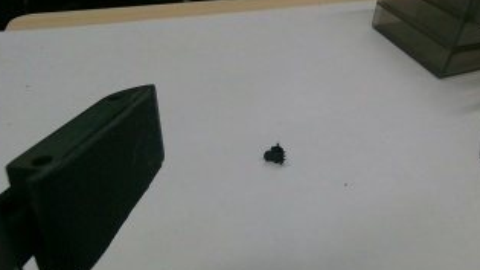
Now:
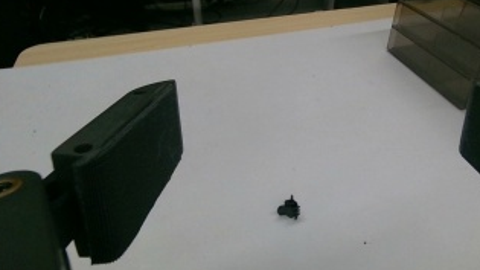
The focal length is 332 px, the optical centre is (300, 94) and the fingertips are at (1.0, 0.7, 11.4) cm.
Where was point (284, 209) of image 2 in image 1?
[270, 154]
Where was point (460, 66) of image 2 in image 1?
[440, 36]
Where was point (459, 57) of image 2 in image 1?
[438, 28]
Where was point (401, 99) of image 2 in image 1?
[384, 69]
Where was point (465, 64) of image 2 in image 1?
[444, 35]
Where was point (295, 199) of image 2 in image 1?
[280, 146]
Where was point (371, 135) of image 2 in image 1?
[354, 97]
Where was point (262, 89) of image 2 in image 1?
[251, 56]
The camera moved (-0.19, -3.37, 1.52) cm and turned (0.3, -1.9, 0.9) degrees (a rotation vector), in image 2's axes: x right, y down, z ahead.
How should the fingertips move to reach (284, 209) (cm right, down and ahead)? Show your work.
Match in image 1: (270, 154)
Lens distortion: small
Without the rotation = (270, 154) rotated by (-0.3, 1.9, -0.9) degrees = (282, 156)
Shift in y = 156 - 209 = -53 px
Pixels from centre = 156 - 94 = 62 px
Depth = (focal length * move down - pixels from centre * move ahead) / shift = (332 * (-3.37) - 62 * 1.52) / (-53) = (-1118.84 - 94.24) / (-53) = -1213.08 / (-53) = 22.9 cm
Right of the camera = (x - centre x) * depth / focal length = (284 - 300) * 22.9 / 332 = -1.1 cm
Down from the camera = (y - centre y) * depth / focal length = (209 - 94) * 22.9 / 332 = 7.9 cm
Offset = (right, down, depth) - fingertips = (-1.1, 7.9, 22.9) - (1.0, 0.7, 11.4) = (-2.1, 7.2, 11.5) cm
Is that point where the fingertips would close? no
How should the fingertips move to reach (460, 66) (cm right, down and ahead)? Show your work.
Match in image 1: (440, 36)
Lens distortion: small
Without the rotation = (440, 36) rotated by (-0.3, 1.9, -0.9) degrees = (452, 35)
Shift in y = 35 - 66 = -31 px
Pixels from centre = 35 - 94 = -59 px
Depth = (focal length * move down - pixels from centre * move ahead) / shift = (332 * (-3.37) - (-59) * 1.52) / (-31) = (-1118.84 - (-89.68)) / (-31) = -1029.16 / (-31) = 33.2 cm
Right of the camera ~ 16.2 cm
Down from the camera ~ -2.9 cm
Offset = (right, down, depth) - fingertips = (16.2, -2.9, 33.2) - (1.0, 0.7, 11.4) = (15.2, -3.6, 21.8) cm
Is that point where the fingertips would close? no
